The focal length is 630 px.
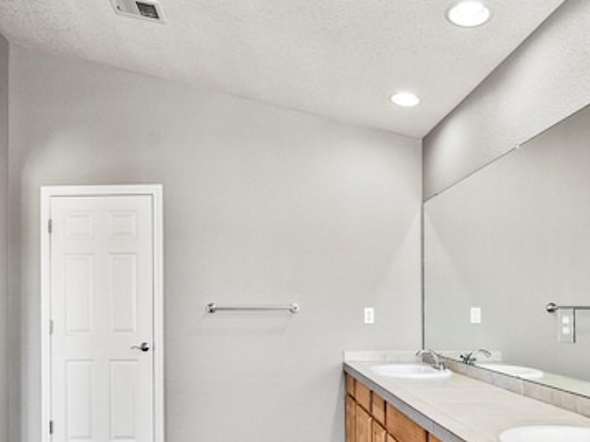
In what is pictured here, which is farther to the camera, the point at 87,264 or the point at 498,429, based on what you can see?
the point at 87,264

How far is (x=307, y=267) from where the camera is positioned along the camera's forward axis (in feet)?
14.5

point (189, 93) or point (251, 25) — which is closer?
point (251, 25)

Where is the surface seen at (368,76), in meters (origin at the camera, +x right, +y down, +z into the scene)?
(0.40, -0.79, 3.60)

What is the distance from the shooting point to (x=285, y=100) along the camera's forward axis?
14.1 feet

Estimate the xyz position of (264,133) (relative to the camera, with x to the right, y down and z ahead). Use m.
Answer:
(-0.22, -0.61, 4.47)

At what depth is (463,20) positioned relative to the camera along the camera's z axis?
276 cm

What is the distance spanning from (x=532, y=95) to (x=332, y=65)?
113 cm

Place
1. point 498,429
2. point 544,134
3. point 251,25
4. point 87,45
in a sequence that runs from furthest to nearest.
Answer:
point 87,45 → point 251,25 → point 544,134 → point 498,429

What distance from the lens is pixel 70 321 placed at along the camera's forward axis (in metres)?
4.22

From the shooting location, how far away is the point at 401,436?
113 inches

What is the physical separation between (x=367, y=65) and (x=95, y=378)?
2.69 meters

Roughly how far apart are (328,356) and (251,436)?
76cm

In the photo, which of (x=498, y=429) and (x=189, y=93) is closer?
(x=498, y=429)

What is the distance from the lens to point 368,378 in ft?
11.7

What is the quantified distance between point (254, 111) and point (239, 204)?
659 millimetres

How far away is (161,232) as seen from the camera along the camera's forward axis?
4307mm

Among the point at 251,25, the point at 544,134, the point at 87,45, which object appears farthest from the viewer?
the point at 87,45

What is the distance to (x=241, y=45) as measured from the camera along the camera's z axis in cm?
356

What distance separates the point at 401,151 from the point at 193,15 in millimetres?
1858

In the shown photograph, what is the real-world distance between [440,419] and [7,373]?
10.0ft

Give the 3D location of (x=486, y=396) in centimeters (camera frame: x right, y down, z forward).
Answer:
(83, 77, 286)

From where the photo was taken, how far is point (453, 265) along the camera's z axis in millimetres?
3913
